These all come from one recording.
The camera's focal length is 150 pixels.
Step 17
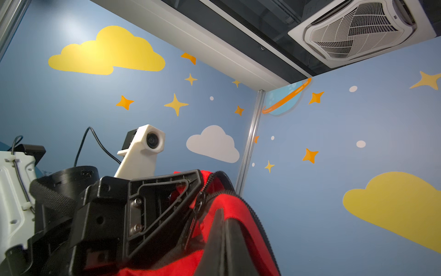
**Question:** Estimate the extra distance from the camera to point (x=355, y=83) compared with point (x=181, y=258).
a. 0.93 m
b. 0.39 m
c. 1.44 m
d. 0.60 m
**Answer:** b

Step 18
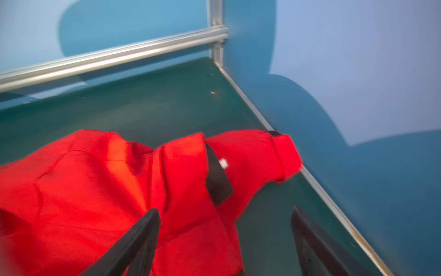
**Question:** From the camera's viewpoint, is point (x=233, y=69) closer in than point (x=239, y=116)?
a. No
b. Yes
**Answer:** a

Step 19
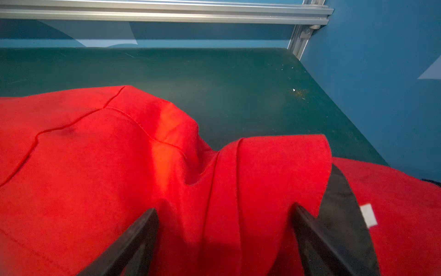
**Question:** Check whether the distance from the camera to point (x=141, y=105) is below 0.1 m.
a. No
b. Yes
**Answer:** a

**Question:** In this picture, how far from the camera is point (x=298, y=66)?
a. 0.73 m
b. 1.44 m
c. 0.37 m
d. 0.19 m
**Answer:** c

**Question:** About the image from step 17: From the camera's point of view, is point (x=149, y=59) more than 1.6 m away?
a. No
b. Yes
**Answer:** a

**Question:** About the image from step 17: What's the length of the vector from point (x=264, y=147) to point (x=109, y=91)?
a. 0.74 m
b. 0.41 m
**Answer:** a

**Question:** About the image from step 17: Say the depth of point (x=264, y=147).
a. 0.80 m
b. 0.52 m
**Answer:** a

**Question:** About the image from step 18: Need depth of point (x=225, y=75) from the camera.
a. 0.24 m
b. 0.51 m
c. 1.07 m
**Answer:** b

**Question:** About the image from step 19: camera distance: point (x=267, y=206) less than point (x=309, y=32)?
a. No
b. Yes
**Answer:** b

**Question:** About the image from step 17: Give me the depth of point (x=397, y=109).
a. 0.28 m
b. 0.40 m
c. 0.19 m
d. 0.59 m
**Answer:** b

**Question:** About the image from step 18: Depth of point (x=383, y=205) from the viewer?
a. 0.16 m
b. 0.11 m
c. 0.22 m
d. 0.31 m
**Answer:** c

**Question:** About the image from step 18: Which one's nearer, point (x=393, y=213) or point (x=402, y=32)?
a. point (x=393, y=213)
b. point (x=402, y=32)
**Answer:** b

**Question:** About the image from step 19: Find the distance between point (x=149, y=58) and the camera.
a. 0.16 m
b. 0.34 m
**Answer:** b

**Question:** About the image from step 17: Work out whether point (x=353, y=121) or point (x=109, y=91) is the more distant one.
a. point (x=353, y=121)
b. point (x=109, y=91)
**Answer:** b

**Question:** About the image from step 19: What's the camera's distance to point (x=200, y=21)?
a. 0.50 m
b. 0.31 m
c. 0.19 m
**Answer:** b

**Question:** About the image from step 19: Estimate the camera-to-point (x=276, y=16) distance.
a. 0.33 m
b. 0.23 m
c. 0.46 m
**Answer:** a

